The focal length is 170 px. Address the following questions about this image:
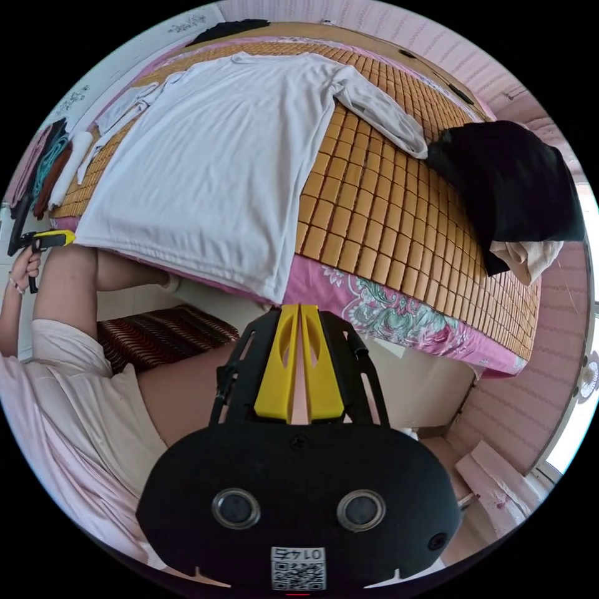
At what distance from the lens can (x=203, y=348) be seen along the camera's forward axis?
0.429 metres

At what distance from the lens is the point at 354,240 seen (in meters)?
0.201

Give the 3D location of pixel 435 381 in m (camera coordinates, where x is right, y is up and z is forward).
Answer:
(0.837, -0.464, 0.842)

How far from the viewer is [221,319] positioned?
0.663 metres

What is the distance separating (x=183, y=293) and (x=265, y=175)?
2.238ft

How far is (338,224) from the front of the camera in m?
0.198

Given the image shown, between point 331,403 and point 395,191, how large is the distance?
27.3 centimetres

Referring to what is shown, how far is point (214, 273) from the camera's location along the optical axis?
209 millimetres

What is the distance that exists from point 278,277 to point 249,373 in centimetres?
14.2

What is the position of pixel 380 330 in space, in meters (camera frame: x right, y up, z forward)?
(0.118, -0.035, 0.245)

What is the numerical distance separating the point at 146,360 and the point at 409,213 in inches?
20.77

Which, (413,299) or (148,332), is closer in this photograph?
(413,299)

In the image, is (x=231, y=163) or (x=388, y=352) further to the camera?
(x=388, y=352)

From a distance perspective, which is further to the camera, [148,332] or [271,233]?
[148,332]

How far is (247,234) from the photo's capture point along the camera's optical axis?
18.9cm

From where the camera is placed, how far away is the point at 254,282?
20.3 cm

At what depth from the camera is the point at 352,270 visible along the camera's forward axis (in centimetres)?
20.4

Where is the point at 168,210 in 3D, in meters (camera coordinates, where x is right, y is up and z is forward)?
(-0.182, 0.133, 0.179)

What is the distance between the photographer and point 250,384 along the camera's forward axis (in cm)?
6.6

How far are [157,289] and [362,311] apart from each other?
0.881 m

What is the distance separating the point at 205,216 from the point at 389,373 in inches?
39.04

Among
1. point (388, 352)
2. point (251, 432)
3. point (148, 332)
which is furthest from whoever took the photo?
point (388, 352)

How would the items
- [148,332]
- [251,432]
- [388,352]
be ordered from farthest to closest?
[388,352]
[148,332]
[251,432]
